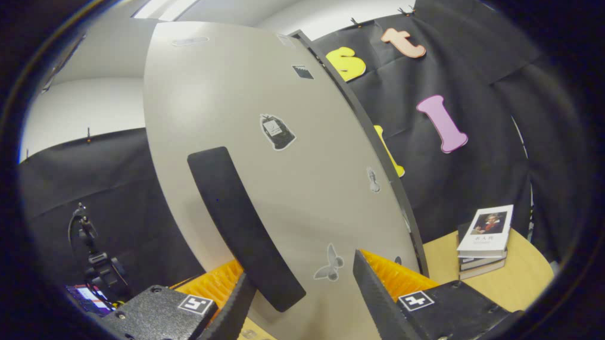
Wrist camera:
Q1. Of the point at (x=199, y=112) and the long black handle seen at (x=235, y=217), which one is farther from the camera?
A1. the point at (x=199, y=112)

Q2. Find the depth of the point at (x=255, y=276). (Unit: cm)
A2. 10.7 centimeters

Q3. Tell me the distance between the long black handle seen at (x=235, y=217) and the point at (x=249, y=112). (Unit: cm)
A3. 12.3 centimeters

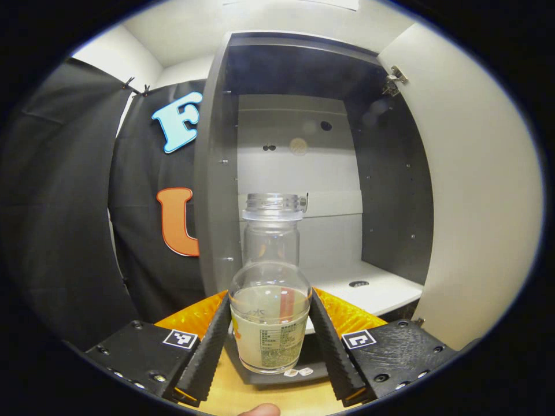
Q4. Of the cabinet seen at (x=392, y=196) and the bottle seen at (x=270, y=315), which one is farther from the camera?
A4. the cabinet

Q5. Find the depth of the point at (x=241, y=303). (Unit: cm)
A5. 9.9 centimeters

Q6. Tell me the distance between the point at (x=236, y=311) and the cabinet seen at (x=392, y=196). (Unit: cm)
A6. 39.1 centimeters

